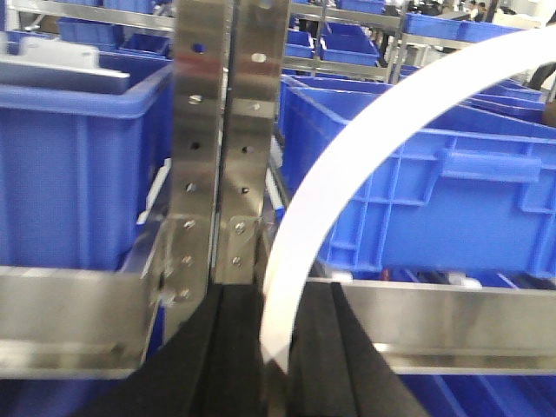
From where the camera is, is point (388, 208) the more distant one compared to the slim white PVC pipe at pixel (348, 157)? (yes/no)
Yes

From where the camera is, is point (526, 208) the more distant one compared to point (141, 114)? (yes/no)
Yes

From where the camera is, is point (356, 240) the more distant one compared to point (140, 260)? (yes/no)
Yes

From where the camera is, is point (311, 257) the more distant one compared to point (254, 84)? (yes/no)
No

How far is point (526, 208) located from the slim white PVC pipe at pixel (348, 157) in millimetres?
Roughly 434 millimeters

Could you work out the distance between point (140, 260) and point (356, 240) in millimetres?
Roughly 217 millimeters

